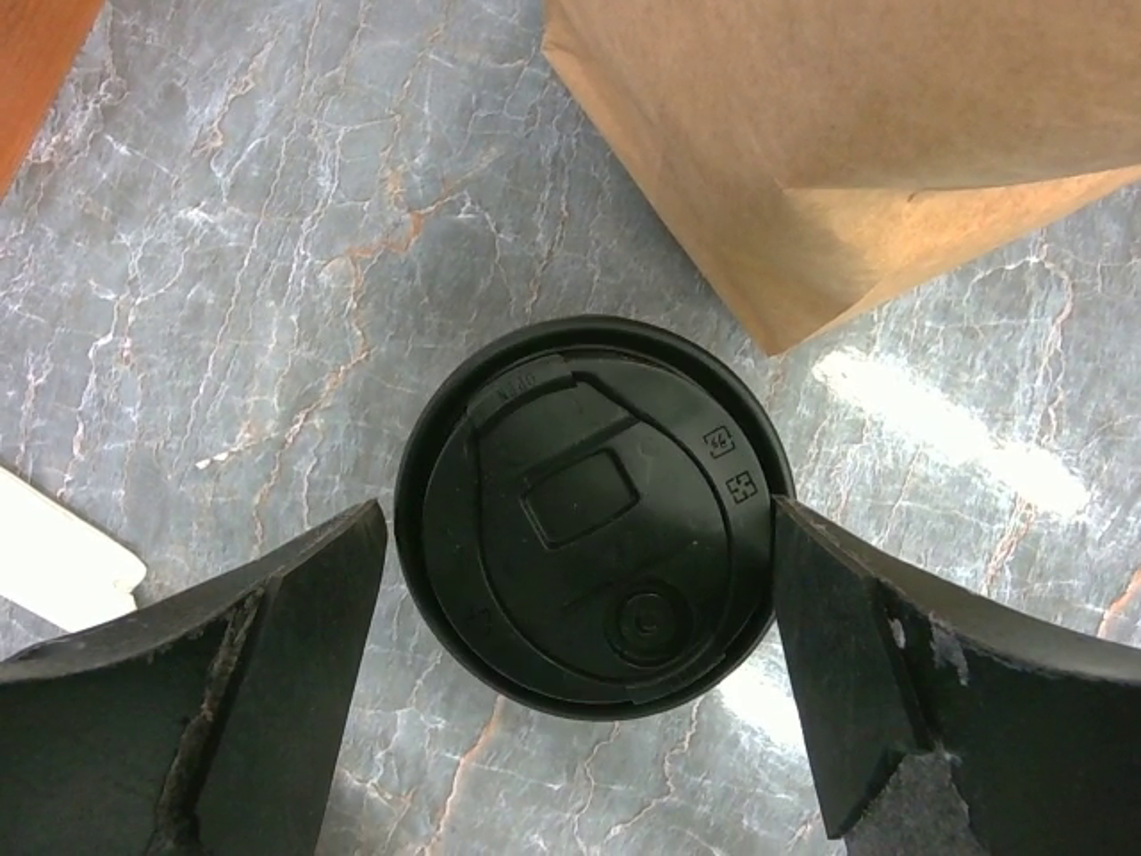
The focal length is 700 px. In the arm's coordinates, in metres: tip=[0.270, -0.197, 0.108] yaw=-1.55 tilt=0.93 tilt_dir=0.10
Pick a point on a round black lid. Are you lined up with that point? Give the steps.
Round black lid: pixel (592, 471)
Going straight down, the gripper lands at: (573, 517)
Gap right in the image ≈ 0.005 m
Gap up in the image ≈ 0.010 m
Image right, in the arm's axes = (cos(yaw), sin(yaw)) = (cos(-1.55), sin(-1.55)) = (0.021, -1.000)
Image up, in the arm's axes = (-sin(yaw), cos(yaw)) = (1.000, 0.021)
Move = gap right × image right + gap up × image up = 0.005 × (0.021, -1.000) + 0.010 × (1.000, 0.021) = (0.010, -0.005) m
New position = tip + move = (0.270, -0.197) + (0.010, -0.005) = (0.280, -0.202) m
Length of the move = √(0.010² + (-0.005)²) = 0.011 m
Lined up (within 0.02 m)? 0.011 < 0.02, so yes
